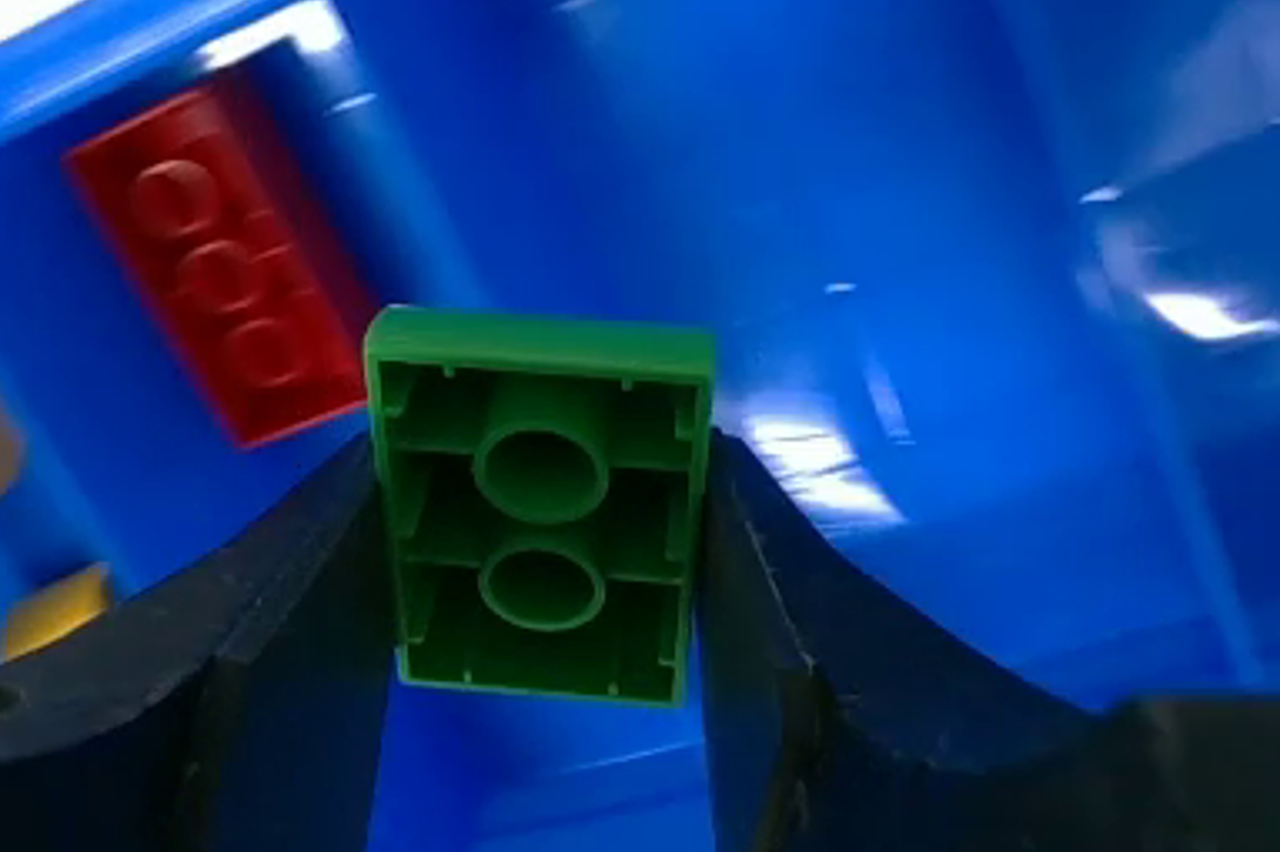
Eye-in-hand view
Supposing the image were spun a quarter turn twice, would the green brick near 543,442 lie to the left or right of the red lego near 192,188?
left
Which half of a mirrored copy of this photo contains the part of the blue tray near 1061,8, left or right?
left
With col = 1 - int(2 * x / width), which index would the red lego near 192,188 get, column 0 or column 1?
column 1
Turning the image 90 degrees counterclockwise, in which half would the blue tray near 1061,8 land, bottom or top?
top
